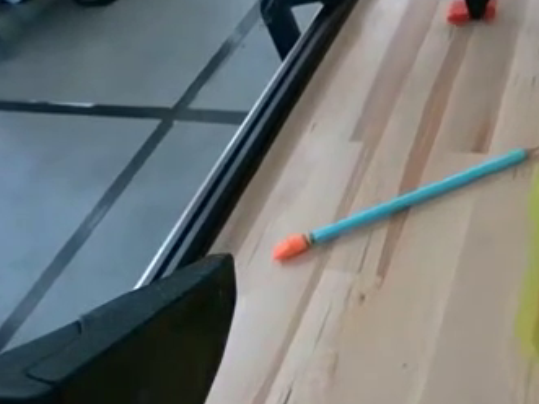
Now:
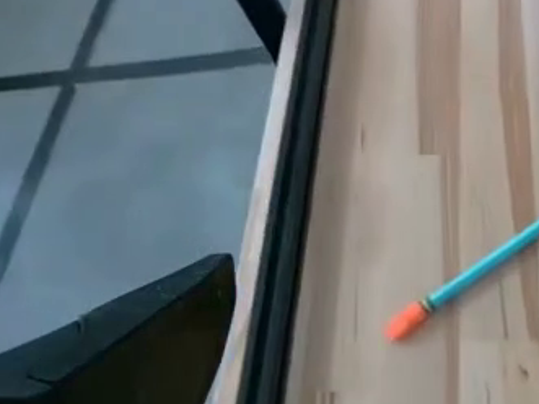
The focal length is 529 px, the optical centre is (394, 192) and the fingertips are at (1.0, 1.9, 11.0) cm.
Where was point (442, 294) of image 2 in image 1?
[322, 232]
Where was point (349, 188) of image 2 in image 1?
[289, 158]
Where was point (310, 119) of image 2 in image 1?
[279, 110]
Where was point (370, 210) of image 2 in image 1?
[298, 174]
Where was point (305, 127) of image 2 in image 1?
[272, 114]
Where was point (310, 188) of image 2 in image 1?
[260, 157]
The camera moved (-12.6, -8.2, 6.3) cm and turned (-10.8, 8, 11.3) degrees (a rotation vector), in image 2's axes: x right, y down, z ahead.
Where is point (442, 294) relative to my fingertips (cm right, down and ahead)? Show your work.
Match in image 1: (322, 232)
Lens distortion: small
With the camera's turn undone = (322, 232) rotated by (10.8, -8, -11.3) degrees = (245, 153)
Parallax in x = 245 − 442 = -197 px
Pixels from centre = 245 − 394 = -149 px
Depth = (focal length × move right − pixels from centre × move ahead) ÷ parallax = (529 × (-12.6) − (-149) × 6.3) ÷ (-197) = (-6665.4 − (-938.7)) ÷ (-197) = -5726.7 ÷ (-197) = 29.1 cm
Right of the camera = (x − centre x) × depth ÷ focal length = (442 − 394) × 29.1 ÷ 529 = 2.6 cm
Down from the camera = (y − centre y) × depth ÷ focal length = (294 − 192) × 29.1 ÷ 529 = 5.6 cm
From the fingertips = (right, down, depth) − fingertips = (2.6, 5.6, 29.1) − (1.0, 1.9, 11.0) = (1.6, 3.7, 18.1) cm
Would closing now pinch that exact spot? no
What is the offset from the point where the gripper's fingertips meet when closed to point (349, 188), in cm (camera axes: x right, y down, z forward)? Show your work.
Match in image 1: (289, 158)
Lens distortion: small
With the camera's turn undone = (289, 158) rotated by (10.8, -8, -11.3) degrees = (190, 83)
Parallax in x = 190 − 349 = -159 px
Pixels from centre = 190 − 394 = -204 px
Depth = (focal length × move right − pixels from centre × move ahead) ÷ parallax = (529 × (-12.6) − (-204) × 6.3) ÷ (-159) = (-6665.4 − (-1285.2)) ÷ (-159) = -5380.2 ÷ (-159) = 33.8 cm
Right of the camera = (x − centre x) × depth ÷ focal length = (349 − 394) × 33.8 ÷ 529 = -2.9 cm
Down from the camera = (y − centre y) × depth ÷ focal length = (188 − 192) × 33.8 ÷ 529 = -0.3 cm
From the fingertips = (right, down, depth) − fingertips = (-2.9, -0.3, 33.8) − (1.0, 1.9, 11.0) = (-3.9, -2.2, 22.8) cm
Would closing now pinch that exact spot? no
